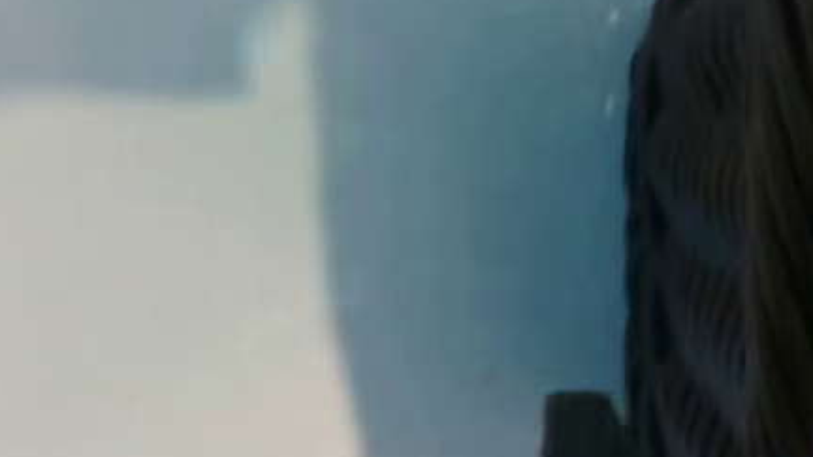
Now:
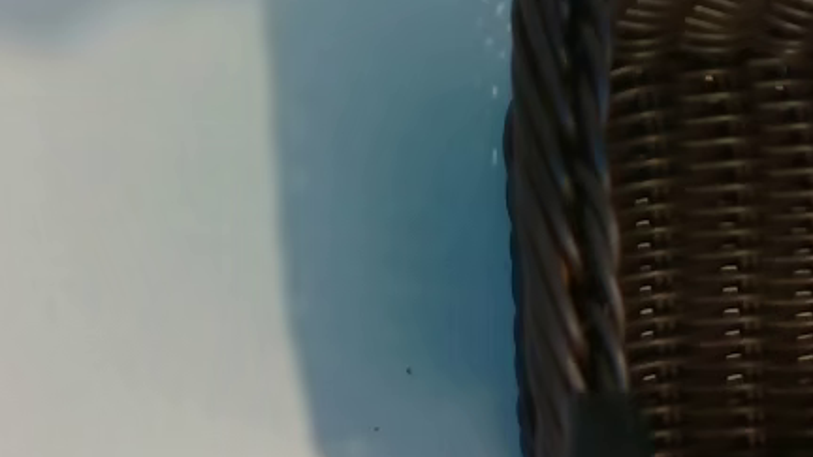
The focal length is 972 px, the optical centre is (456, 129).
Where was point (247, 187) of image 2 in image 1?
[293, 345]
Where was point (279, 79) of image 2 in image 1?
[352, 166]
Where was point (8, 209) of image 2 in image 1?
out of view
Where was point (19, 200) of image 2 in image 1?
out of view
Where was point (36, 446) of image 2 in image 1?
out of view
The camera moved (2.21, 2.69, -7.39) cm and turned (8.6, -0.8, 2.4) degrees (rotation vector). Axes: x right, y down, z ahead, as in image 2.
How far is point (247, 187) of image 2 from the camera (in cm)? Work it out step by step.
Same point in image 1: (293, 345)
Lens distortion: small
With the camera's turn undone = (293, 345) rotated by (-8.6, 0.8, -2.4) degrees = (312, 511)
Parallax in y = 511 − 187 = 324 px
Pixels from centre = 511 − 129 = 382 px
Depth = (focal length × move down − pixels from centre × move ahead) / parallax = (972 × 2.69 − 382 × (-7.39)) / 324 = (2614.68 − (-2822.98)) / 324 = 5437.66 / 324 = 16.8 cm
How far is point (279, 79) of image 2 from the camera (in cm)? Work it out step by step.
Same point in image 1: (352, 166)
Lens distortion: small
With the camera's turn undone = (352, 166) rotated by (-8.6, 0.8, -2.4) degrees = (369, 318)
Parallax in y = 318 − 79 = 239 px
Pixels from centre = 318 − 129 = 189 px
Depth = (focal length × move down − pixels from centre × move ahead) / parallax = (972 × 2.69 − 189 × (-7.39)) / 239 = (2614.68 − (-1396.71)) / 239 = 4011.39 / 239 = 16.8 cm
